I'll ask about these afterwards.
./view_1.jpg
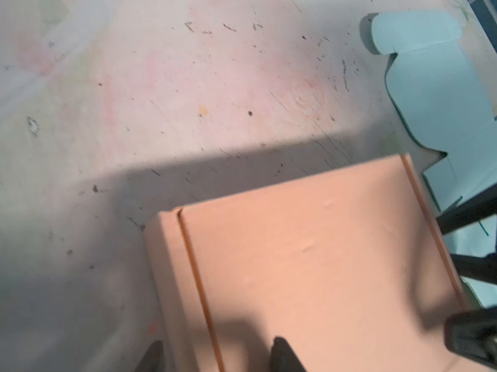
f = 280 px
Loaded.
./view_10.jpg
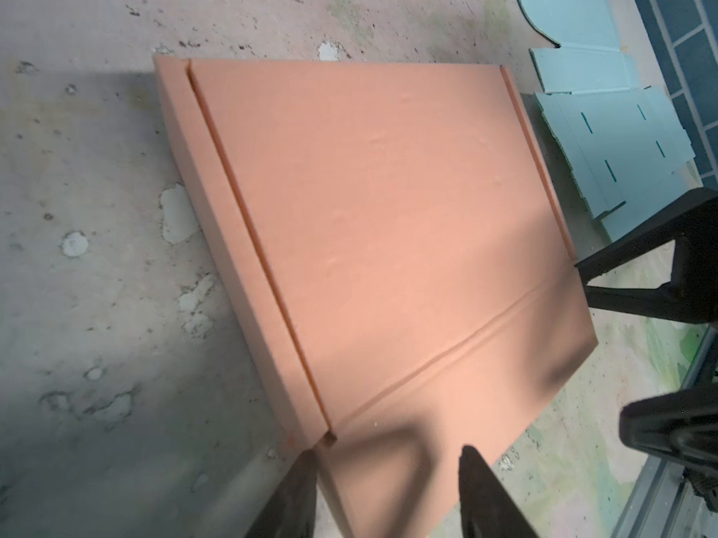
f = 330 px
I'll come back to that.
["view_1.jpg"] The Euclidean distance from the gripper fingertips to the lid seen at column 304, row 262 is 1.9 inches.
